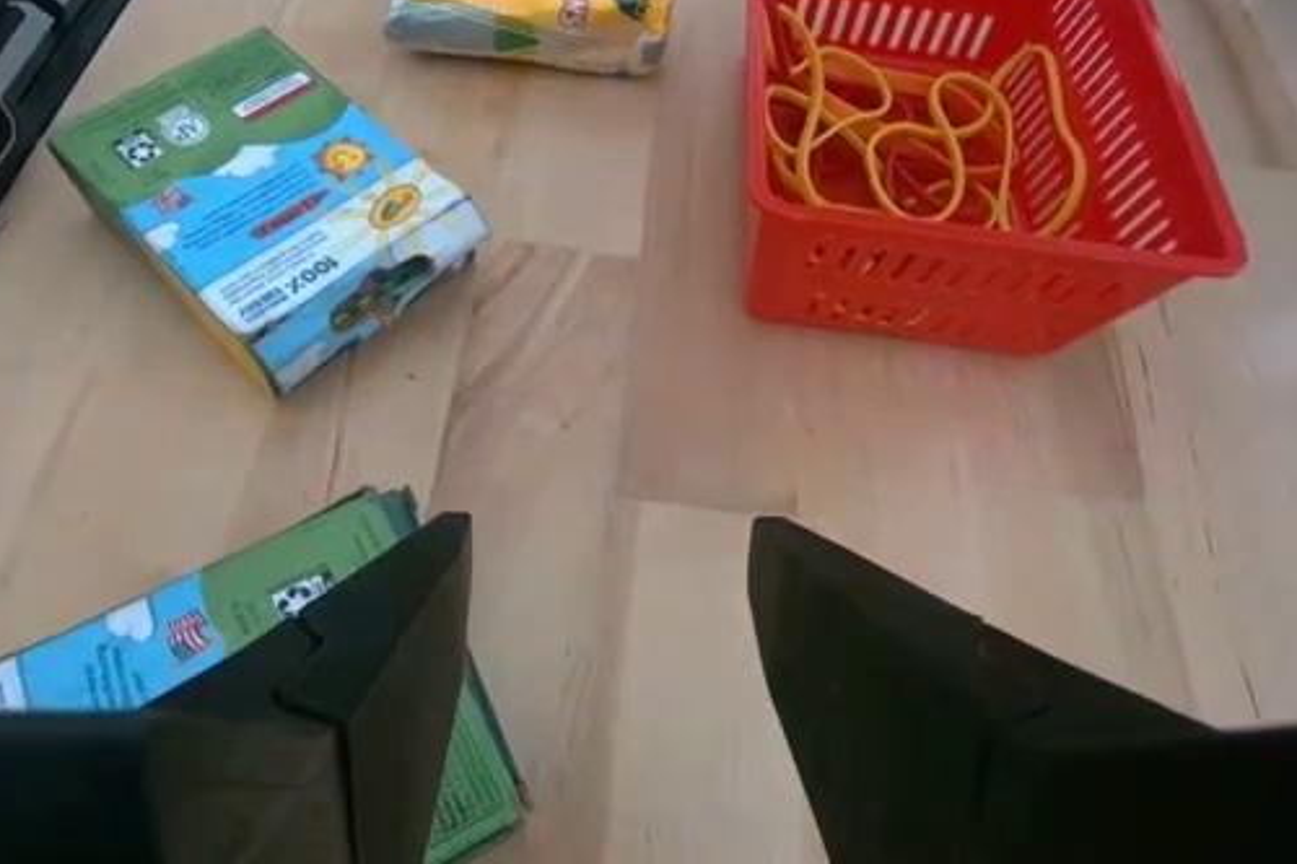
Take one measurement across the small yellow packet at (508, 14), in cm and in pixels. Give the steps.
Real size ≈ 9.3 cm
Edges: (389, 5), (668, 27)
Apparent size = √((668 - 389)² + (27 - 5)²) = 280 px
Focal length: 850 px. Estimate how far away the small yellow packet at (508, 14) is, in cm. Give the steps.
Distance = focal length × real size / apparent size = 850 × 9.3 / 280 = 28.2 cm
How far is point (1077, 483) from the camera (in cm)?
22.3
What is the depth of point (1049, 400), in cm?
23.5
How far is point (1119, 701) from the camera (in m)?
0.061
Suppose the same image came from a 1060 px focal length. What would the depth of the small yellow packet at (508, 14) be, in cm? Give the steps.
Distance = focal length × real size / apparent size = 1060 × 9.3 / 280 = 35.2 cm
